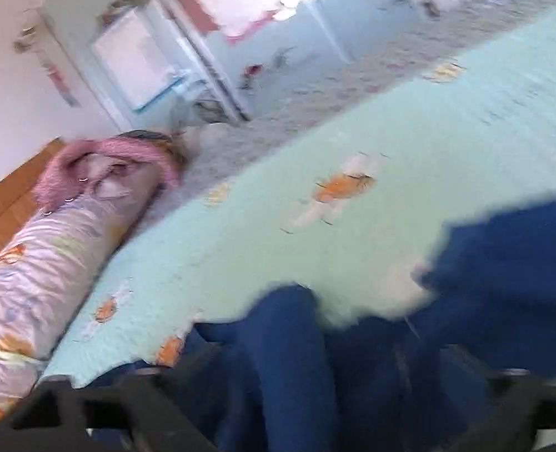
**Of point (154, 63) and point (130, 235), which is a longer way from the camera? Format: JSON**
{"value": "point (154, 63)"}

**What's the range from the camera to point (330, 189) (m)? Format: JSON**
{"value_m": 0.6}

**point (426, 177) further than 0.6 m from cam
Format: JSON**
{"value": false}

**Checking: how far is point (12, 61) from my camera right now (m)? Format: JSON**
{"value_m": 1.9}

**Quick one: depth of point (454, 143) (m)? Format: JSON**
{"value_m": 0.5}

**Distance of point (140, 61) from the lens (m)? Format: JSON**
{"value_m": 2.4}

**Please determine how far apart point (140, 61) and point (426, 177) are. Use m. Format: JSON**
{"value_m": 2.4}

